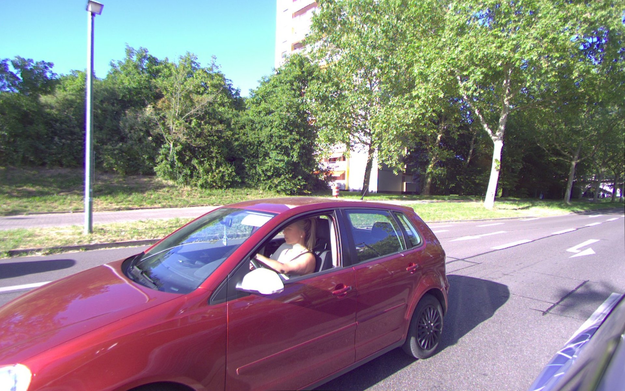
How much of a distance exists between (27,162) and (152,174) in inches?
237

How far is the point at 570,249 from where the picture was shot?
8945 millimetres

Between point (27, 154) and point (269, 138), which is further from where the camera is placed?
point (269, 138)

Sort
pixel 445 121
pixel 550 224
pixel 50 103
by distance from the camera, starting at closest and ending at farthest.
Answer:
pixel 550 224, pixel 50 103, pixel 445 121

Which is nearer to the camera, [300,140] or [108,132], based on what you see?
[108,132]

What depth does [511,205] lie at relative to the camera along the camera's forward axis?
2639 centimetres

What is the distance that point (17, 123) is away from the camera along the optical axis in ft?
53.5

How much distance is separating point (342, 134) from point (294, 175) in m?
4.56

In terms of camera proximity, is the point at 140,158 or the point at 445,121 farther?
the point at 445,121

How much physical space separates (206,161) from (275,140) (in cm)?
485

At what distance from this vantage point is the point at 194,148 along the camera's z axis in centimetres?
2060

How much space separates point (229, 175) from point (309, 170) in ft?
20.0

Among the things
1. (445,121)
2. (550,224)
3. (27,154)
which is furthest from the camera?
(445,121)

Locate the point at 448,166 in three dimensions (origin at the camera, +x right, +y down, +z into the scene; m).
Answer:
(16.70, -2.84, 38.63)

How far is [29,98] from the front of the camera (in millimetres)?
16227

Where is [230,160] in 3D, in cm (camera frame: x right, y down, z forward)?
(-550, -213, 2273)

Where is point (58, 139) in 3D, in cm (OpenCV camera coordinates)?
(-1364, -272, 1762)

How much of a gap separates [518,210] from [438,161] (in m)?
21.9

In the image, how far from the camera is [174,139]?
763 inches

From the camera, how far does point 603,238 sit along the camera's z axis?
11.1 m

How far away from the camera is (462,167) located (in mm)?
39346

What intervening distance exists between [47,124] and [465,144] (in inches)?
1569

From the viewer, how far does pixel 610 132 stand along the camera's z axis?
31569mm
